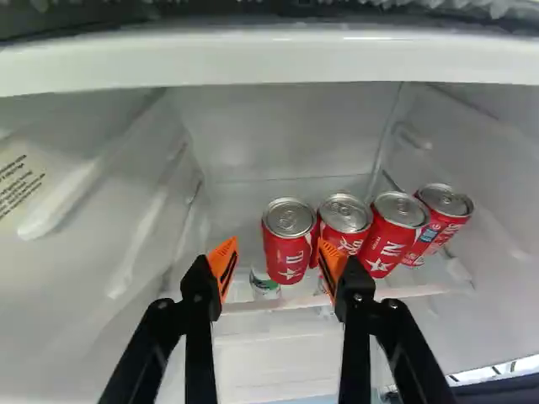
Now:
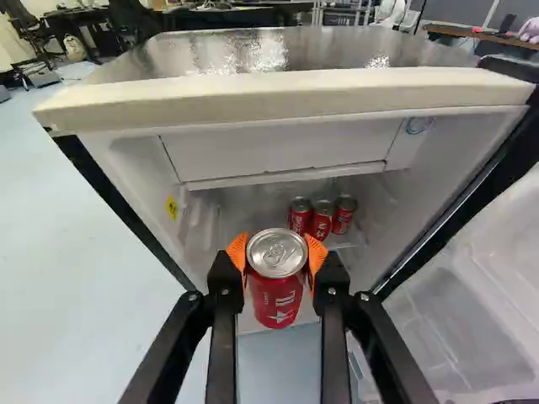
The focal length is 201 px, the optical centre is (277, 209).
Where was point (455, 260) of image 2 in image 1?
out of view
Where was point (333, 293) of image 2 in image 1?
on the gripper
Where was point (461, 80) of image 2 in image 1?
out of view
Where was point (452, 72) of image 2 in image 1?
out of view
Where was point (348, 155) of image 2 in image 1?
out of view
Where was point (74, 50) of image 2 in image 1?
hidden
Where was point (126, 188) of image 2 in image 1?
out of view
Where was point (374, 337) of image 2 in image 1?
on the gripper
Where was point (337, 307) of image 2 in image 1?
on the gripper
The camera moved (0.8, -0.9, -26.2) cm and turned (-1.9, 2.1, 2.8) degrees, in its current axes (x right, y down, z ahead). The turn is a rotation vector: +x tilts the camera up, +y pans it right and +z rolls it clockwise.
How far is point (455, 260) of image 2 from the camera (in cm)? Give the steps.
Match in image 1: out of view, so can't triangulate
Depth by eye: about 24.5 cm
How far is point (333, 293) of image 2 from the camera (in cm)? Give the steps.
Match in image 1: it moves with the camera, so can't triangulate
Depth by eye: about 12.6 cm
